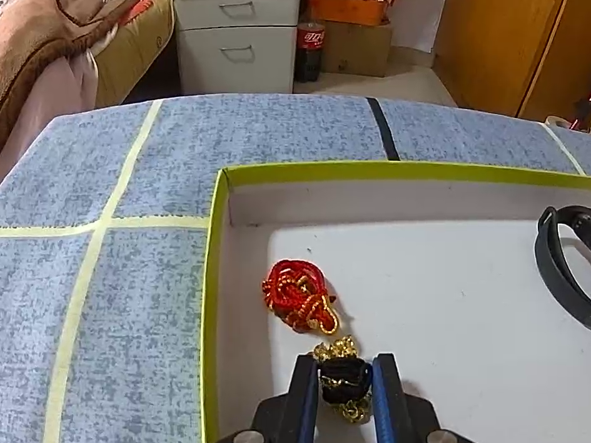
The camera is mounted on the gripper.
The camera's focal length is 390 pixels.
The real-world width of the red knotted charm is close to 2.3 cm.
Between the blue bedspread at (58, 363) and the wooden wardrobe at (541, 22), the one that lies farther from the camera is the wooden wardrobe.
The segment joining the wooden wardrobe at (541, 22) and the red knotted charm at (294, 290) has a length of 101.9 cm.
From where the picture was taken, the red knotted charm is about 14.0 cm away.
